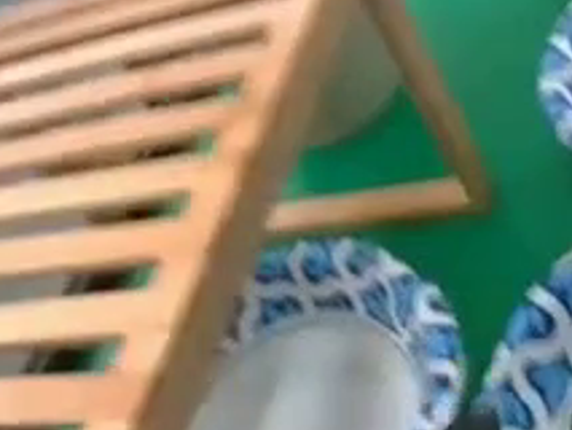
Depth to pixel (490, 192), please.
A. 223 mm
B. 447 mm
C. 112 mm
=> B.
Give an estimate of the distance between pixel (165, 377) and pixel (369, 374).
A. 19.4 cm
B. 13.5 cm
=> A.
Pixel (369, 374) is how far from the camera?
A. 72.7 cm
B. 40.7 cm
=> B.
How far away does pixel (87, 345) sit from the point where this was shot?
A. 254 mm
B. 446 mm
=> A.
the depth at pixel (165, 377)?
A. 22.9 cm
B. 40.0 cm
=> A.
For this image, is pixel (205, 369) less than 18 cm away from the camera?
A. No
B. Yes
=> A.
